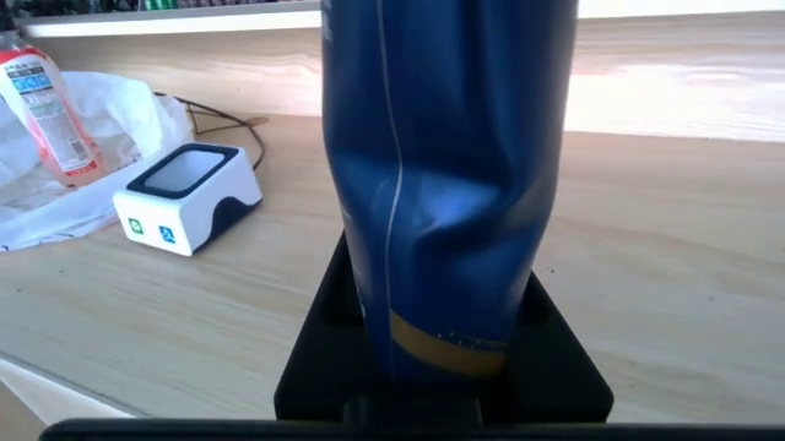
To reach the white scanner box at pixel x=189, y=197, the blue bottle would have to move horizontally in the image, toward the left.
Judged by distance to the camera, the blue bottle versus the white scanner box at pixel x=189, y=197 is closer.
